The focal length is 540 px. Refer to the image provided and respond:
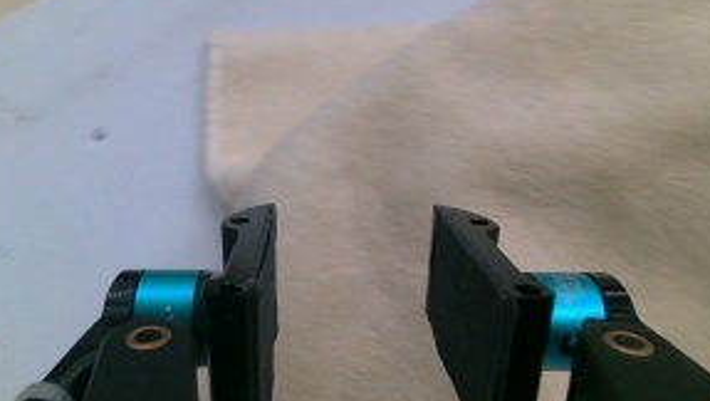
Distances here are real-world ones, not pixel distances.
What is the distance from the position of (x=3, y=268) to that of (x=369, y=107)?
0.140 meters

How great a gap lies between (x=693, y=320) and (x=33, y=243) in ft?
0.691

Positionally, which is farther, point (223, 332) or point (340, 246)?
point (340, 246)

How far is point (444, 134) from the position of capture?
17.8 centimetres

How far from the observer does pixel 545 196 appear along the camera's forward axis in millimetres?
170

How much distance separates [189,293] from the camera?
2.95 inches

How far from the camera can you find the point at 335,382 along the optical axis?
160 millimetres

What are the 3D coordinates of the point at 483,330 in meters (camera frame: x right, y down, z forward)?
(0.018, 0.019, 0.079)

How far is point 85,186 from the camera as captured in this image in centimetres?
19.6

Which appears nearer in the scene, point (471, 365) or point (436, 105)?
point (471, 365)

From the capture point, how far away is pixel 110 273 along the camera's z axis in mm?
179

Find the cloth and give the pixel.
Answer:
[580, 115]

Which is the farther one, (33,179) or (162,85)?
(162,85)

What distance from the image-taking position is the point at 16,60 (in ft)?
0.744

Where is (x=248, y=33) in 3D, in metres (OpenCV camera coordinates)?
(-0.050, -0.077, 0.247)

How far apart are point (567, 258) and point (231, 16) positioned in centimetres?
18.4

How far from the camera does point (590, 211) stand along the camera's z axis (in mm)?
168

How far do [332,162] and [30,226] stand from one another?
0.376ft
